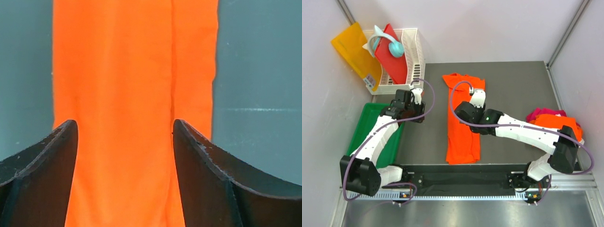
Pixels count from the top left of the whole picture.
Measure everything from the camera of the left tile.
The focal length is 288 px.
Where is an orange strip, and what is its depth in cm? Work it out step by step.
Pixel: (118, 40)
Edge pixels: (53, 83), (212, 85)
Size in the image = sqrt((212 - 53)^2 + (85 - 83)^2) = 159 px
Real size ≈ 17.7 cm
Distance from the camera = focal length * real size / size in the image = 288 * 17.7 / 159 = 32.1 cm
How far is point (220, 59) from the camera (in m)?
0.311
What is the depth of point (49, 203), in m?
0.096
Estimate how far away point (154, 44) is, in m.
0.311
